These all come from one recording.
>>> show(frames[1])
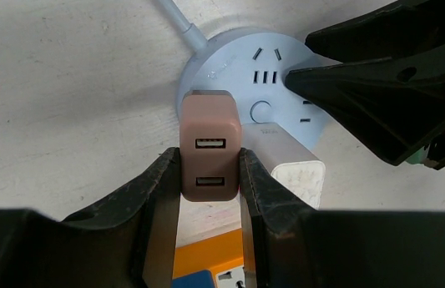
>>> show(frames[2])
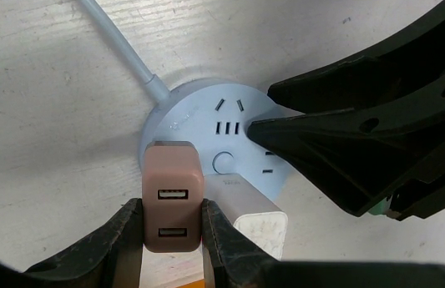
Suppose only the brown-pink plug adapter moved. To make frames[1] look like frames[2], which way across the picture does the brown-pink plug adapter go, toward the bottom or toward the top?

Toward the bottom

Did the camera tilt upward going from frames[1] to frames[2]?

Yes

